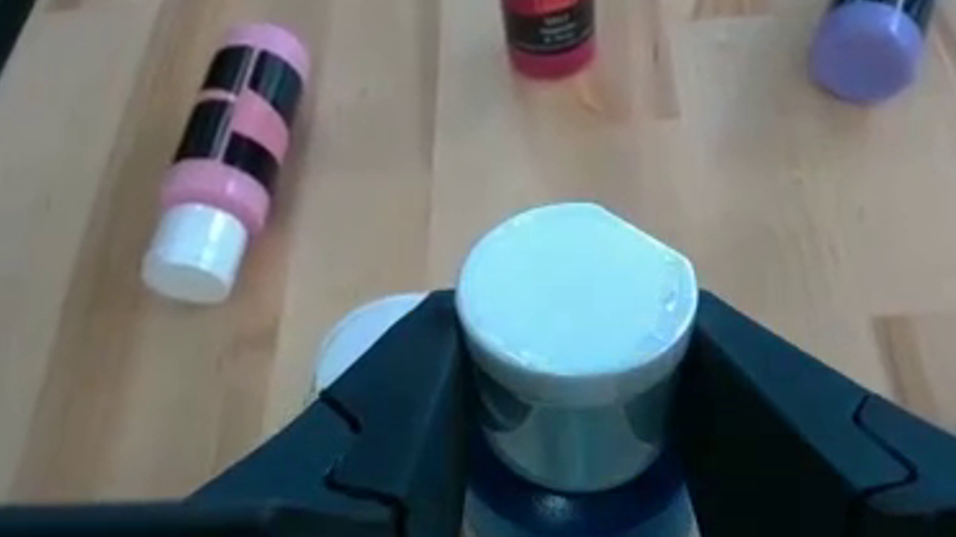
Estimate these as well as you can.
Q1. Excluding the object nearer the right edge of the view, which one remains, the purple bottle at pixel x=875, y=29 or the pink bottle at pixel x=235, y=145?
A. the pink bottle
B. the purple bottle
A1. A

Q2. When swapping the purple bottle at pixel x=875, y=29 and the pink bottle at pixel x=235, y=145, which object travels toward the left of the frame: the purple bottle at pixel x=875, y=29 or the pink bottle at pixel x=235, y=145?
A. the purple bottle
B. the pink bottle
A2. A

